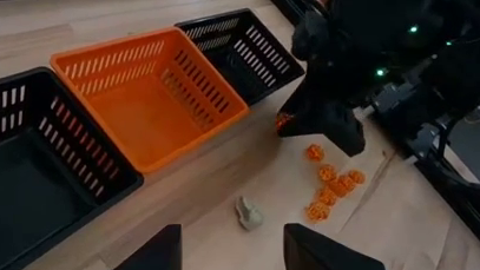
Operator: Between saying the orange basket at pixel (156, 94) is on the photo's right and saying it is on the photo's left, which is the mistake, the second or the first?
(A) the first
(B) the second
Robot: A
Operator: Pulling the orange basket at pixel (156, 94) toward the side edge of the photo it's farthest from: right or left?
(A) right
(B) left
Robot: A
